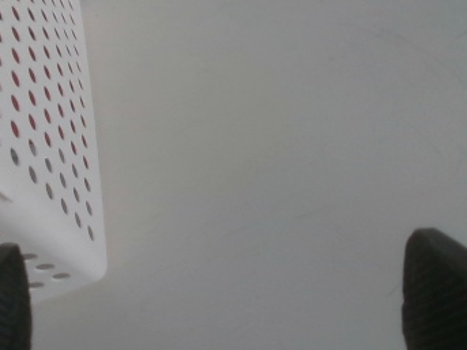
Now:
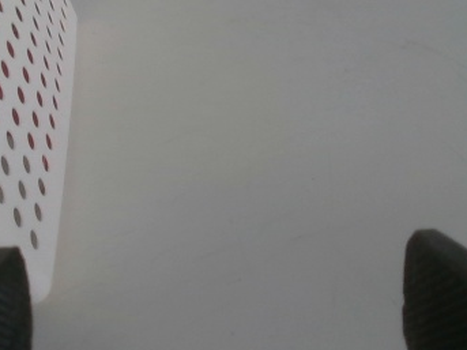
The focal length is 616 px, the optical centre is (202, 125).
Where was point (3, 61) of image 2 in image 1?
[45, 87]
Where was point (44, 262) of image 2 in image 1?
[100, 248]
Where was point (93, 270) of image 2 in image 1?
[141, 251]
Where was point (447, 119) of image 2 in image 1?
[417, 110]
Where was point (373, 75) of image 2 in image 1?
[356, 67]
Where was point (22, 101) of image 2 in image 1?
[62, 115]
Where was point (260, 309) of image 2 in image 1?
[279, 280]
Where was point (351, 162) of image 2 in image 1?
[342, 151]
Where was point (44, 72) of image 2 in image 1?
[70, 78]
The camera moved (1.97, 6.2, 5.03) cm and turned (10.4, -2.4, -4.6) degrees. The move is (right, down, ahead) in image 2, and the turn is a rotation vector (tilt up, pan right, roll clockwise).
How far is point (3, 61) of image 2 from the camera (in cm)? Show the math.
Same point in image 1: (45, 87)
Lens distortion: small
Corrected for the turn = (45, 87) rotated by (-10.4, 2.4, 4.6) degrees = (71, 188)
Parallax in y = 188 - 61 = 127 px
Pixels from centre = 188 - 125 = 63 px
Depth = (focal length * move down - pixels from centre * move ahead) / parallax = (616 * 6.2 - 63 * 5.03) / 127 = (3819.2 - 316.89) / 127 = 3502.31 / 127 = 27.6 cm
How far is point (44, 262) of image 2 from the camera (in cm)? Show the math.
Same point in image 1: (100, 248)
Lens distortion: small
Corrected for the turn = (100, 248) rotated by (-10.4, 2.4, 4.6) degrees = (107, 360)
Parallax in y = 360 - 262 = 98 px
Pixels from centre = 360 - 125 = 235 px
Depth = (focal length * move down - pixels from centre * move ahead) / parallax = (616 * 6.2 - 235 * 5.03) / 98 = (3819.2 - 1182.05) / 98 = 2637.15 / 98 = 26.9 cm
